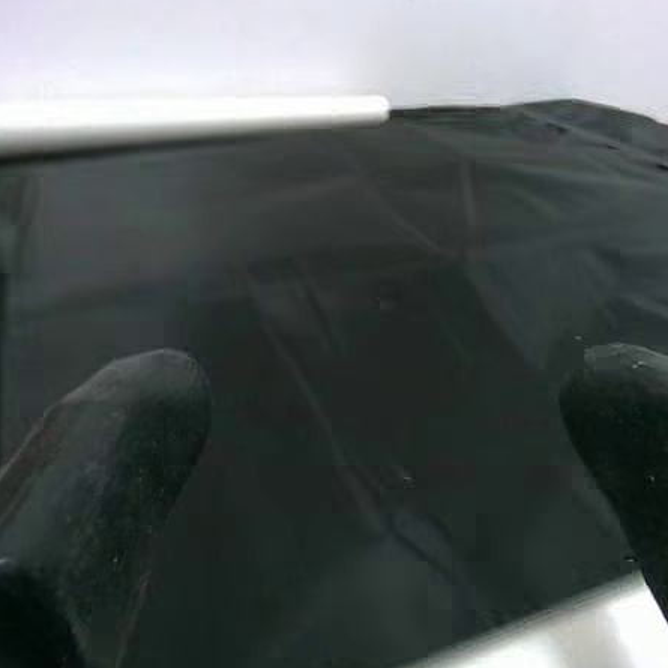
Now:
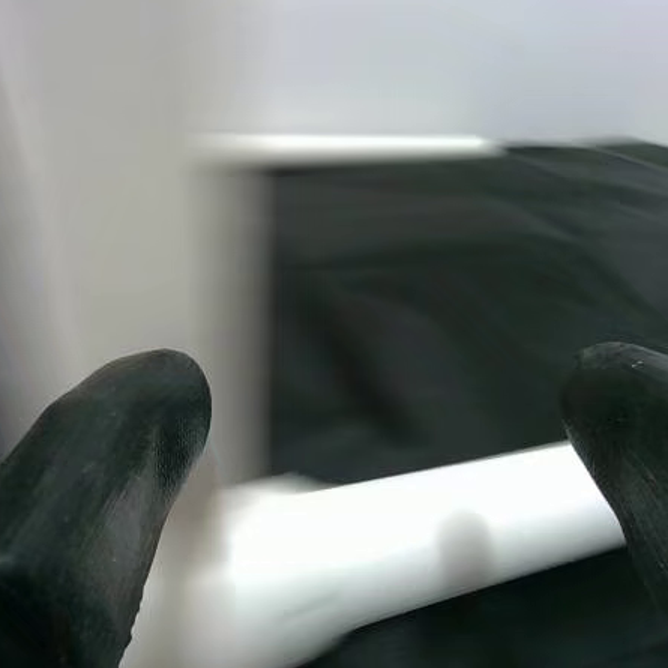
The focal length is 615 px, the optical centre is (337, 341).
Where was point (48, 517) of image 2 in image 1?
on the gripper
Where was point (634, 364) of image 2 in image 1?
on the gripper
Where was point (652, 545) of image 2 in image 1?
on the gripper
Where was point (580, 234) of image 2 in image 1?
[454, 241]
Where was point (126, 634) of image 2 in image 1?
on the gripper
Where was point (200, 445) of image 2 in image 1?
on the gripper
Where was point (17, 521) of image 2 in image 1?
on the gripper
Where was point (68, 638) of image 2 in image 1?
on the gripper
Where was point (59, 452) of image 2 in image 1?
on the gripper
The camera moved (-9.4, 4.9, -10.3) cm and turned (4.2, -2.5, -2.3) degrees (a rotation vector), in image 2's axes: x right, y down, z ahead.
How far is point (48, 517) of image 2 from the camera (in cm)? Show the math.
Same point in image 1: it moves with the camera, so can't triangulate
Estimated depth ≈ 5.9 cm
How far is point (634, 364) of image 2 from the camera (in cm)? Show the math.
Same point in image 1: it moves with the camera, so can't triangulate
Estimated depth ≈ 8.5 cm
